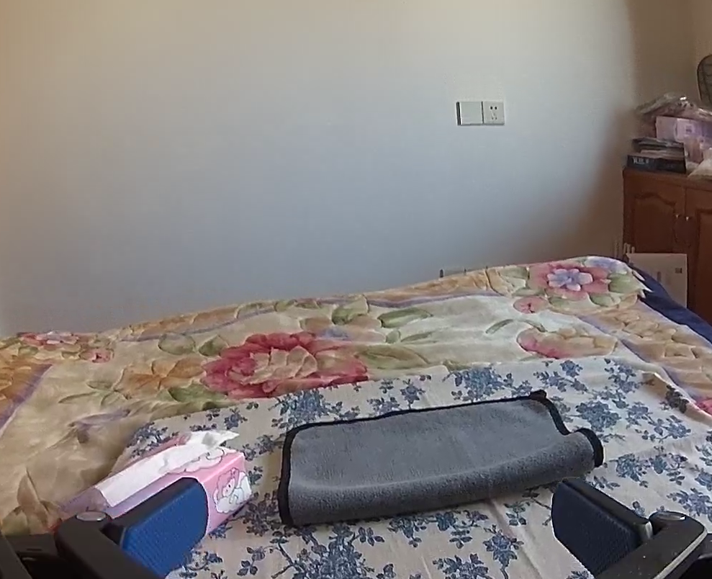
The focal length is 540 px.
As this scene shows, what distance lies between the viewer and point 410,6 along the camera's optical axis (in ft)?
5.39

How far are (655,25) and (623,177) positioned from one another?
672 mm

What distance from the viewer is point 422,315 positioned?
98.7 cm

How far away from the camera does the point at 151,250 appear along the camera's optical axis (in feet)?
5.72

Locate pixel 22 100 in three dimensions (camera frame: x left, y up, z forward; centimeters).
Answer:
(117.1, 70.3, 154.5)

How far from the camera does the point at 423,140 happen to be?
1.76 m

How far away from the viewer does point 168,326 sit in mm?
1038

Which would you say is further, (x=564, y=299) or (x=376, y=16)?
(x=376, y=16)

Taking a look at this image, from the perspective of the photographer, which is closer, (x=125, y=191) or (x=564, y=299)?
(x=564, y=299)

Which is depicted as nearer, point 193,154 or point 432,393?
point 432,393

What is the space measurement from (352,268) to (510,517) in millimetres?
1472

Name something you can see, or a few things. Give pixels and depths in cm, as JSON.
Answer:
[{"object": "pink tissue box", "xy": [227, 486], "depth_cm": 42.7}, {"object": "blue-flowered cloth", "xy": [414, 572], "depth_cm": 35.1}, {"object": "floral bedspread", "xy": [277, 356], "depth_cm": 86.9}]

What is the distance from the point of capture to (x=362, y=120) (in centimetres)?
172.6

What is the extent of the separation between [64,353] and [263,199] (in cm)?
97.0

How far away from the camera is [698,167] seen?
1389 mm

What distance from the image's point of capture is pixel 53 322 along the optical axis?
1.75 metres

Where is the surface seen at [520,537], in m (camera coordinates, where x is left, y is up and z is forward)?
(-0.129, -0.192, 0.373)

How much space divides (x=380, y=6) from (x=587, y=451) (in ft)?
5.39
